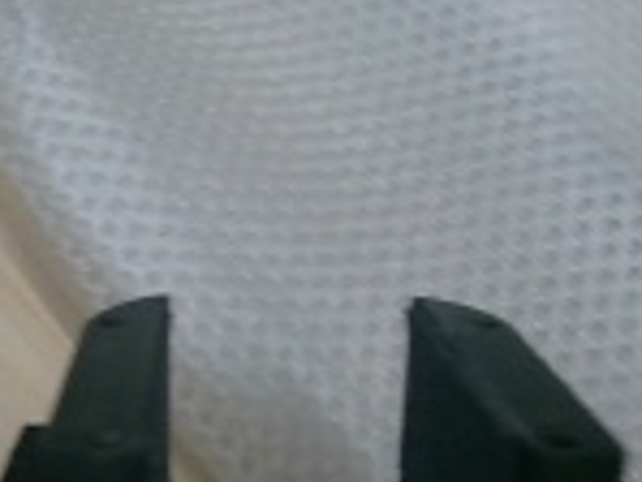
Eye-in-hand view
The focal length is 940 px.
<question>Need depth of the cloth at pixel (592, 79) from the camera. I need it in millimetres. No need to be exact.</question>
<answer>174 mm</answer>
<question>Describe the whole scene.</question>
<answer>A pale, waffle-textured cloth fills most of the view, with soft folds and a slightly blurry look. Two dark gripper fingers reach in from the bottom edge, spread apart. A strip of light tan surface shows at the lower left.</answer>
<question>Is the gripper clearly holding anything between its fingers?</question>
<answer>No, its two fingers are apart and nothing is clearly gripped between them.</answer>
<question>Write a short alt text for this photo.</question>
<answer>A close-up of textured white fabric seen between two dark gripper fingers.</answer>
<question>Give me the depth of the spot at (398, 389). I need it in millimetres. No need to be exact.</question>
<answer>158 mm</answer>
